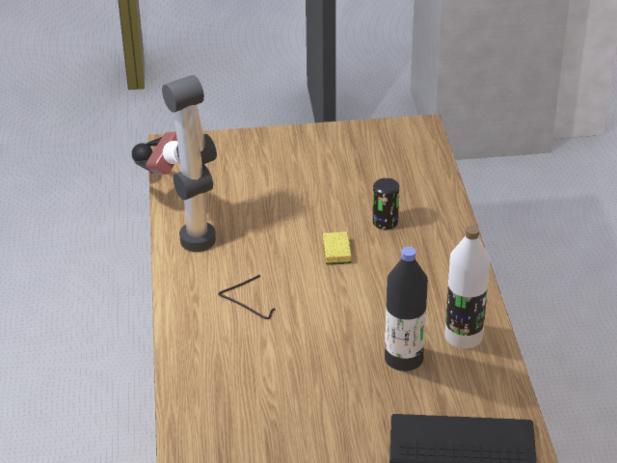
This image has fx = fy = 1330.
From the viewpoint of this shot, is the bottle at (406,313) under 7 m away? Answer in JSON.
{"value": true}
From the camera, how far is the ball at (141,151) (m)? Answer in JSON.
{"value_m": 3.45}
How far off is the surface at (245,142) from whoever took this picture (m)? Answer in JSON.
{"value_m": 3.70}
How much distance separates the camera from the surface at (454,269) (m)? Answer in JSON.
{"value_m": 2.92}
